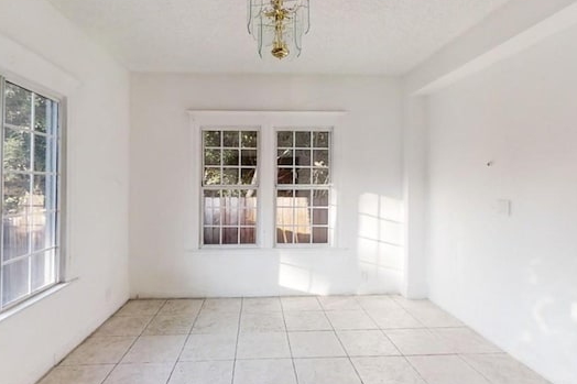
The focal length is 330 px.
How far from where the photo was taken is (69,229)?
265 cm

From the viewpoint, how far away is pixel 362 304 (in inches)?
153

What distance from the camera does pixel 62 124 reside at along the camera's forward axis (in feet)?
8.55

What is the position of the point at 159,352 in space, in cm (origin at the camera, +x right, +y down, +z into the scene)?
(-109, 135, 273)

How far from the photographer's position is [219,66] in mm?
3676

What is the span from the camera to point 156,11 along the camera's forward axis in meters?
2.47

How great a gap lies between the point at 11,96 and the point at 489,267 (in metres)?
4.01

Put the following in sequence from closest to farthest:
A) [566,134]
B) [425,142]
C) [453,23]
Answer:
1. [566,134]
2. [453,23]
3. [425,142]

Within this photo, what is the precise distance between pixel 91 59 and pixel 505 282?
4193 millimetres

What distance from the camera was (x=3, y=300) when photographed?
6.76 feet

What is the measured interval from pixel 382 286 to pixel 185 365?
103 inches

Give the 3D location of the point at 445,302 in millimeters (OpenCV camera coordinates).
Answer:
(1723, 1212, 3745)

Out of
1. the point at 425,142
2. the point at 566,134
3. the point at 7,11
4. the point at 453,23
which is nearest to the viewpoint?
the point at 7,11

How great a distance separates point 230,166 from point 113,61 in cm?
173

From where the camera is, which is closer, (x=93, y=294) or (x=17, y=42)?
(x=17, y=42)

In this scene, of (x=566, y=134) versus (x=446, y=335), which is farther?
(x=446, y=335)

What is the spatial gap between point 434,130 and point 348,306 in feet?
7.44

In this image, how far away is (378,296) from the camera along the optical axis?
415cm

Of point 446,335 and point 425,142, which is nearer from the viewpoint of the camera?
point 446,335

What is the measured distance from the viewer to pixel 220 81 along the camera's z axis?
13.0 ft

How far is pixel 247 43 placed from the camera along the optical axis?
308 cm

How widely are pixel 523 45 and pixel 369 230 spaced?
2.41 meters

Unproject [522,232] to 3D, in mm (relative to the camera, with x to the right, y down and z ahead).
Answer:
(1829, 316, 2676)
